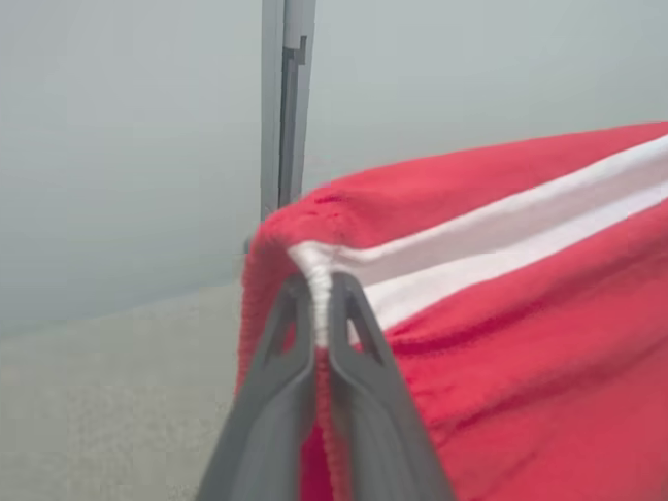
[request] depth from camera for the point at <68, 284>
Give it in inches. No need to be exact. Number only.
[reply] 24
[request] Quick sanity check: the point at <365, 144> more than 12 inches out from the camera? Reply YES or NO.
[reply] YES.
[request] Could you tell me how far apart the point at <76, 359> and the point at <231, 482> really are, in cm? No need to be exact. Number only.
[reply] 33
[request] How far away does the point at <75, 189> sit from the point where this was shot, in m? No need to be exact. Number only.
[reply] 0.56
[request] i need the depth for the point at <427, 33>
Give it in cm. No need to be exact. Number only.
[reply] 72
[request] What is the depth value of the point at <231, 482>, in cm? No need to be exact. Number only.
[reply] 6
